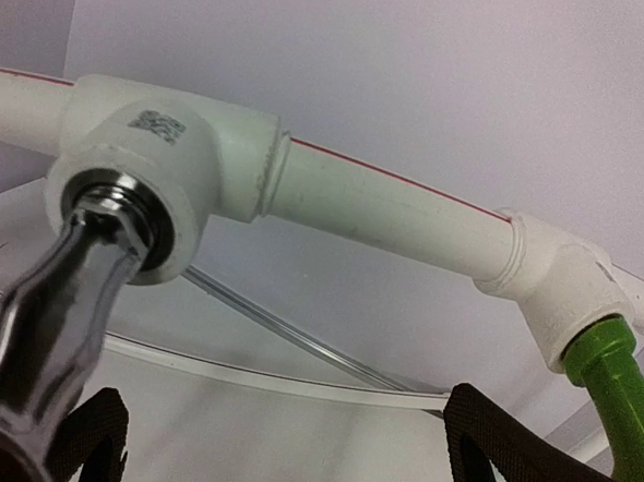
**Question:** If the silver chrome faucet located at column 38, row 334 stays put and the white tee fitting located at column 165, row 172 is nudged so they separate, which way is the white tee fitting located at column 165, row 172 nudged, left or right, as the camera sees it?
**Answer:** right

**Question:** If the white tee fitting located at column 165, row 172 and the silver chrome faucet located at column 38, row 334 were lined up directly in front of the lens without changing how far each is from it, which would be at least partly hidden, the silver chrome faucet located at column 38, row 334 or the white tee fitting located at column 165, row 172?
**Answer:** the white tee fitting

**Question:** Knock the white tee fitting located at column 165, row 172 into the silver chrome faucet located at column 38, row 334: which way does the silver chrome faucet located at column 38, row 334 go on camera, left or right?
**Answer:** left

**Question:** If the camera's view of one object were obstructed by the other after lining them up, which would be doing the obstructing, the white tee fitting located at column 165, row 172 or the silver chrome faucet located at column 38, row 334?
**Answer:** the silver chrome faucet

